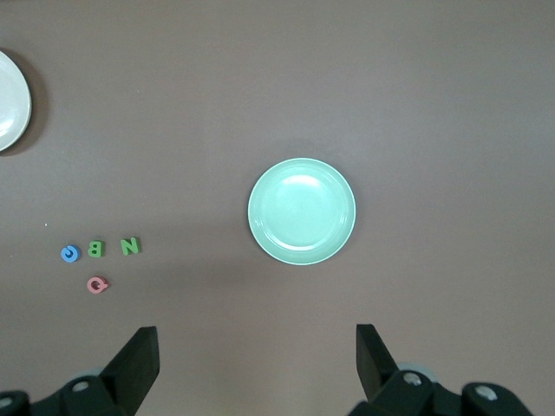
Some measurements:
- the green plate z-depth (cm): 63.8
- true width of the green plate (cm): 19.8
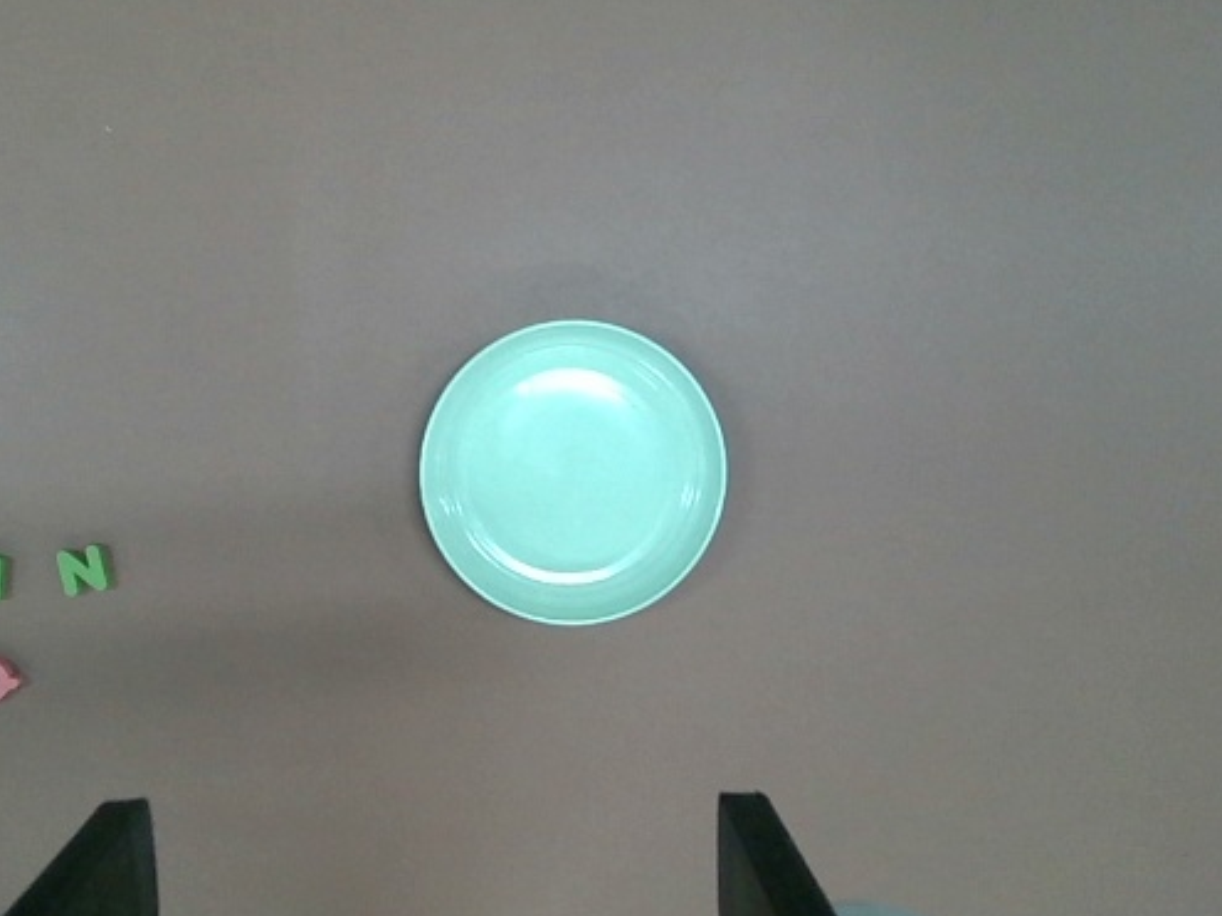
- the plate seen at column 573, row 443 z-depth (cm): 63.8
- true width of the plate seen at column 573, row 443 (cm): 19.8
